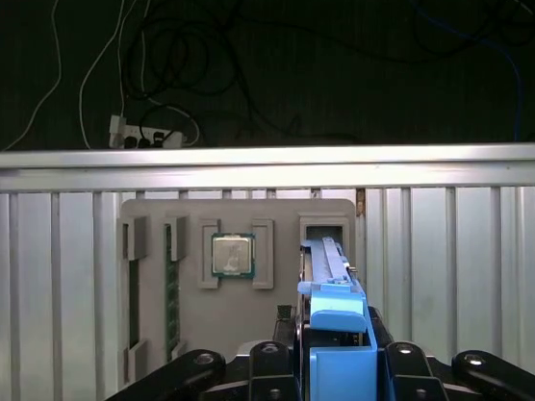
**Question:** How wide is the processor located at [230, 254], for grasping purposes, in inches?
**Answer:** 1.4 inches.

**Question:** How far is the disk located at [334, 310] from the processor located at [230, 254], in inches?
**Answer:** 8.1 inches.

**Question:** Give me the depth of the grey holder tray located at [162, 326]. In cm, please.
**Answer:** 33.6 centimetres.

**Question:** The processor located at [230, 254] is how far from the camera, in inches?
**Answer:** 12.8 inches.

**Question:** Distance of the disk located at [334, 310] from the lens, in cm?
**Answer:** 13.3 centimetres.

